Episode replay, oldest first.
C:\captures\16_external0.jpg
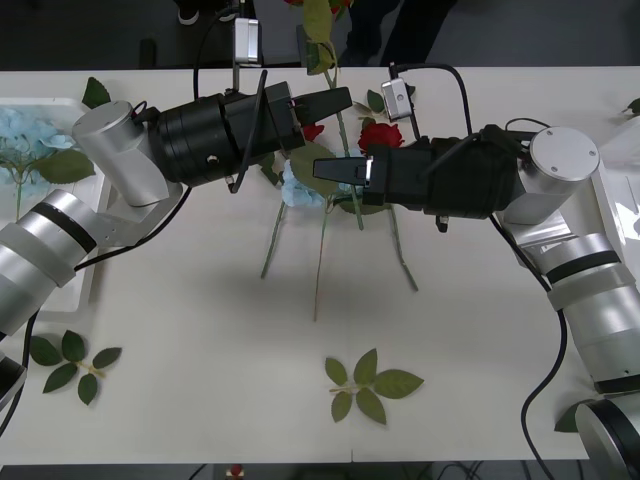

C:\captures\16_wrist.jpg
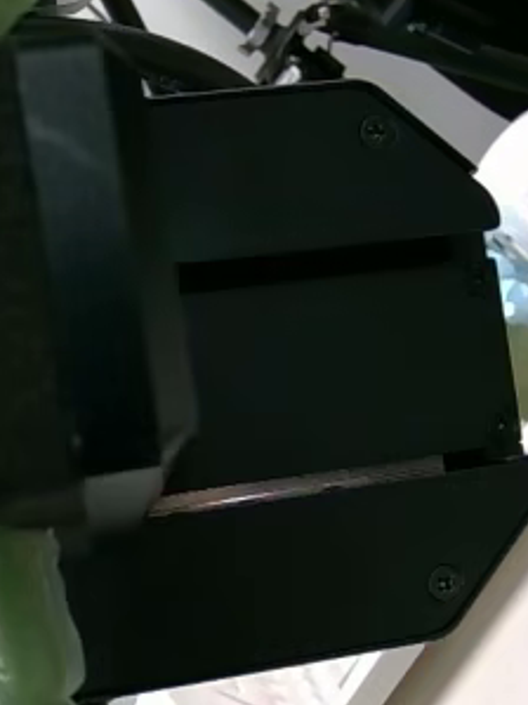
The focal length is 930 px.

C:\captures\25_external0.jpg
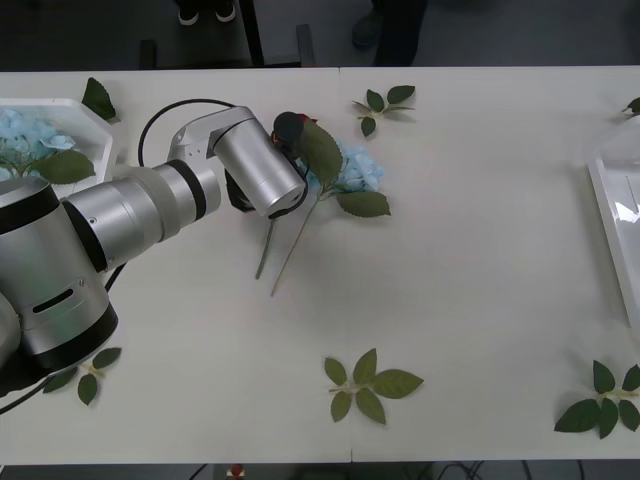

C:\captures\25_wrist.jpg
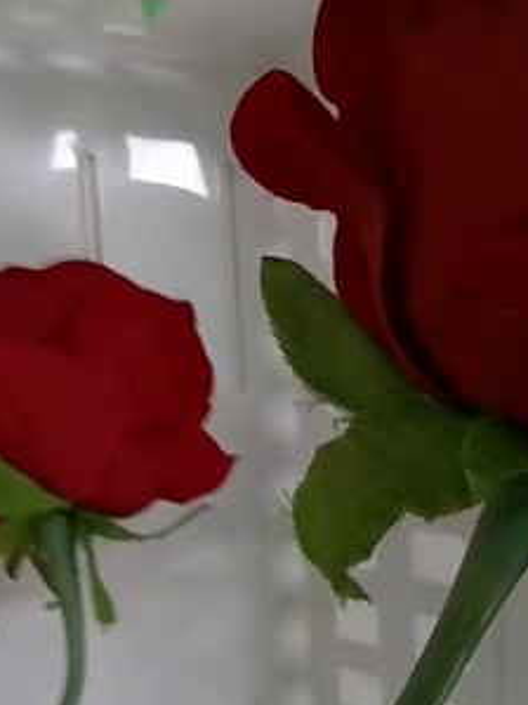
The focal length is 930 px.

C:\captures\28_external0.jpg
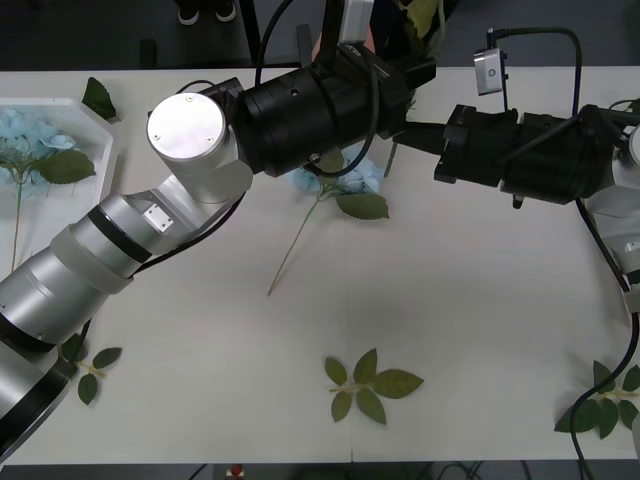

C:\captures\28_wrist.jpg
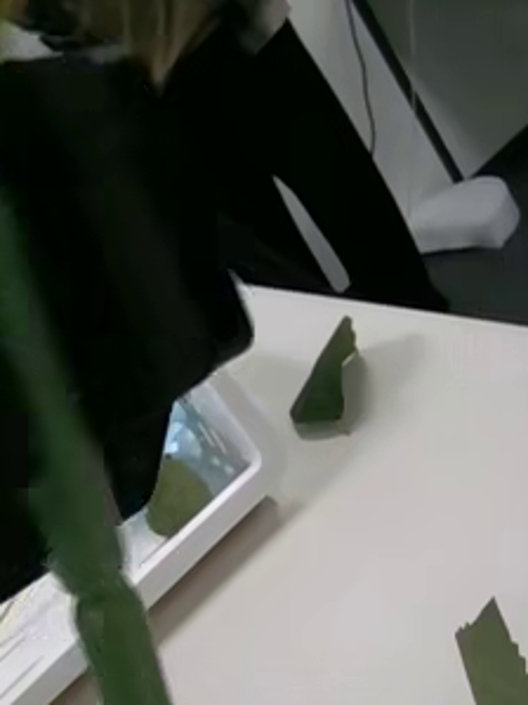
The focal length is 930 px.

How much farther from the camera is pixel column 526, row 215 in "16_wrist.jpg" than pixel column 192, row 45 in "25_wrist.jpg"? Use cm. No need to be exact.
23

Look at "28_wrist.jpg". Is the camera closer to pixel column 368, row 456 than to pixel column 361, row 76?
yep

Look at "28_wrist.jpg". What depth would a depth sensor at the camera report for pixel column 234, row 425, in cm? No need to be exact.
64

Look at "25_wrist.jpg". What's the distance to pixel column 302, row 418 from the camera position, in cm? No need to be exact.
32

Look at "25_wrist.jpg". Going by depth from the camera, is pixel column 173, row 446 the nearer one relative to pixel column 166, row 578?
yep

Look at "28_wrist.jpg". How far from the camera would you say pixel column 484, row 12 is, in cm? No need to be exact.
266

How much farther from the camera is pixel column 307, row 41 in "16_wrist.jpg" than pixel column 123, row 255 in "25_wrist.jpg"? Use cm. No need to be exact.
92

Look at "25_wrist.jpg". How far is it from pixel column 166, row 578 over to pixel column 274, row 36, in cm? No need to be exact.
17

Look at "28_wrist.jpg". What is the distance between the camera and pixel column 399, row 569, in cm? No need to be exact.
53

